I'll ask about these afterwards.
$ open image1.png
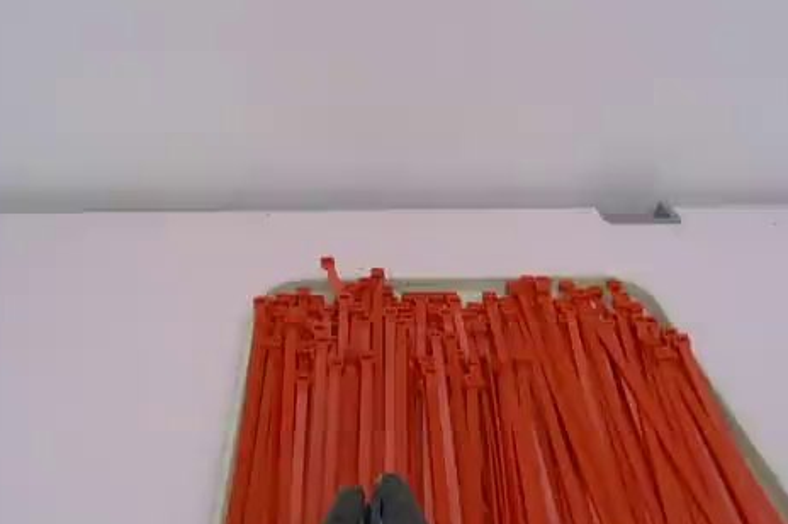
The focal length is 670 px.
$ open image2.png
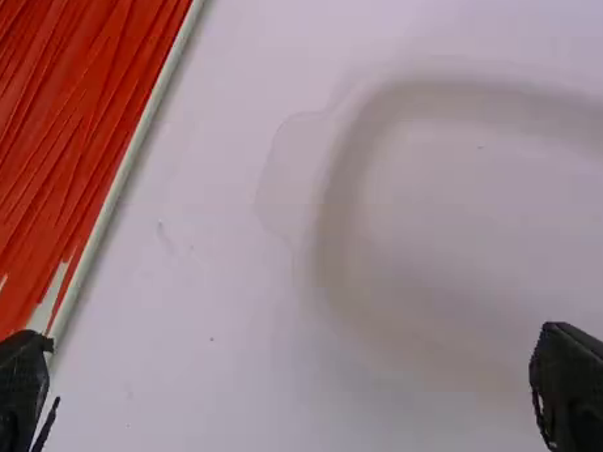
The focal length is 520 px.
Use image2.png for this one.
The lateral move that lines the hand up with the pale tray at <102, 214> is 4 in left.
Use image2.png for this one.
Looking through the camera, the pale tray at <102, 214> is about 11 in away.
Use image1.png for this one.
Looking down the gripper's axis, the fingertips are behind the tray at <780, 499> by 6 in.
